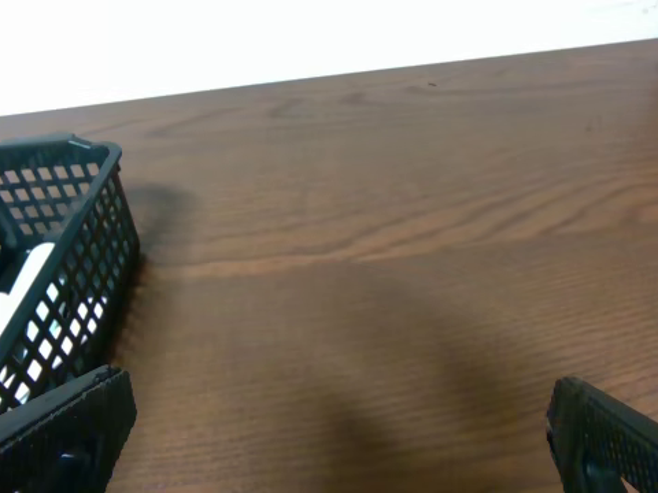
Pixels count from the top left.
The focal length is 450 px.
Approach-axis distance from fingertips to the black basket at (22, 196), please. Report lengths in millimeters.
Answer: 245 mm
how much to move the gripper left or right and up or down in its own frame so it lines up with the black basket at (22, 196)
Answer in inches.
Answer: 9.4 in left, 1.4 in down
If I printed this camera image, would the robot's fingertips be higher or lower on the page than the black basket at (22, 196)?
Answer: lower
